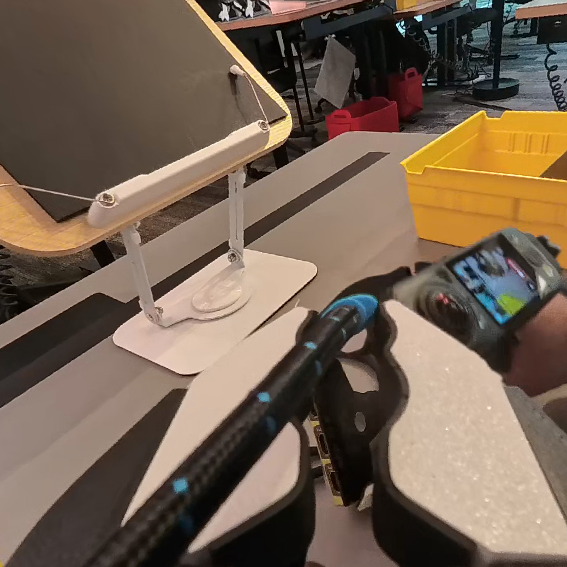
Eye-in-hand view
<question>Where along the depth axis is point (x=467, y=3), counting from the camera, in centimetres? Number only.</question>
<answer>376.7</answer>
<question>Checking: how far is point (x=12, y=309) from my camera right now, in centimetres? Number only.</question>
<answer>188.4</answer>
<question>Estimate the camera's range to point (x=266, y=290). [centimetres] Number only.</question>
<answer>56.1</answer>
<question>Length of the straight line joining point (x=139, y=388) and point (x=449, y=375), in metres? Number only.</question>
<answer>0.423</answer>
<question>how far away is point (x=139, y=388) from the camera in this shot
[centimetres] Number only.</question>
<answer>46.2</answer>
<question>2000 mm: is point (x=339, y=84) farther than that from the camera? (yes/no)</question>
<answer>Yes.</answer>
